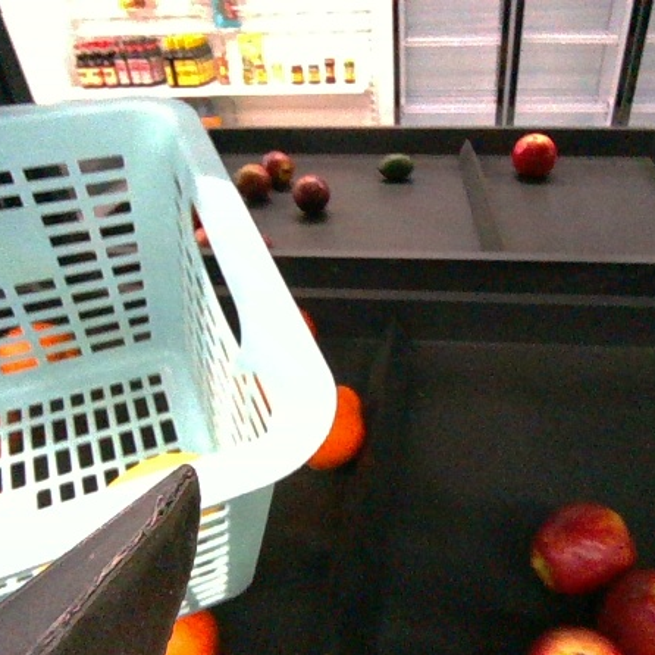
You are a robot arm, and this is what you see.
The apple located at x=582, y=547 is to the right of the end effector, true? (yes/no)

Yes.

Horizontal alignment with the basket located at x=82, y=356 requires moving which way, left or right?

Left.

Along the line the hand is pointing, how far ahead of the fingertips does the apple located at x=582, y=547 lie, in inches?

10.6 in.

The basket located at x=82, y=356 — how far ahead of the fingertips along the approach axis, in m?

0.300 m.

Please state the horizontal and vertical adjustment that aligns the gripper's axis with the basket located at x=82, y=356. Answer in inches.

Left by 9.4 in and down by 5.7 in.

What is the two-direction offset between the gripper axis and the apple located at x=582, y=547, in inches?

Right by 6.0 in and down by 12.3 in.

